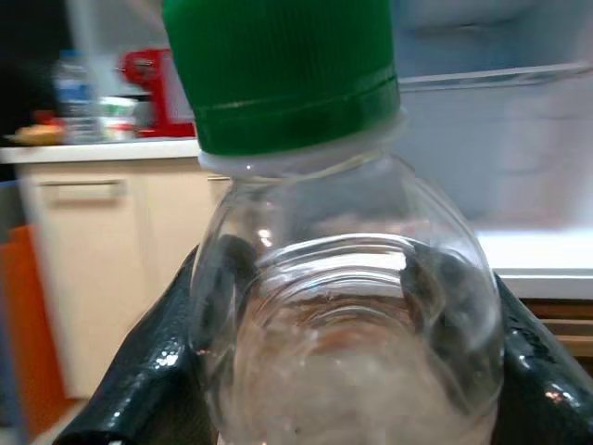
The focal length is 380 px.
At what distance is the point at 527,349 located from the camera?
61 mm

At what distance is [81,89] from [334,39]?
1099 millimetres

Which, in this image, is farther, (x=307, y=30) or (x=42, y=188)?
(x=42, y=188)

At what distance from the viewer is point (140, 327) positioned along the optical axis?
0.072 meters

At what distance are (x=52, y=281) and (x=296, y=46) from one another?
1.115m

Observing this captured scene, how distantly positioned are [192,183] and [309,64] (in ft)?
2.747

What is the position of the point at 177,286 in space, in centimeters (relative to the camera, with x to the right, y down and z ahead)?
(-2.2, 1.2, 7.0)

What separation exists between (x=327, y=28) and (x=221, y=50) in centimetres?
1.8

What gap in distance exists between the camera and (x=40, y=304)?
0.948 meters

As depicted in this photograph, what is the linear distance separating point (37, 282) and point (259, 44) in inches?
43.41

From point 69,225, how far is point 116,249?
13.6cm

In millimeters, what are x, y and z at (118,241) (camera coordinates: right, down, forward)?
(-437, 55, 918)

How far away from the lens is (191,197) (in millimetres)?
868

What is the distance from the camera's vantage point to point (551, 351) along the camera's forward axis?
6.1 cm

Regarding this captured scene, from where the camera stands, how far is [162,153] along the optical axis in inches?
33.02

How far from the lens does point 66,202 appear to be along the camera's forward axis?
3.024ft

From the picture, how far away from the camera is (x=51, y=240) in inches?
37.39

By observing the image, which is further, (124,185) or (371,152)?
(124,185)

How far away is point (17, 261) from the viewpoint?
89.1cm

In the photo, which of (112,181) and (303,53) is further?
(112,181)

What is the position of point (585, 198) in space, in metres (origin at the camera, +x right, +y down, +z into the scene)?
(0.346, -0.025, 0.445)
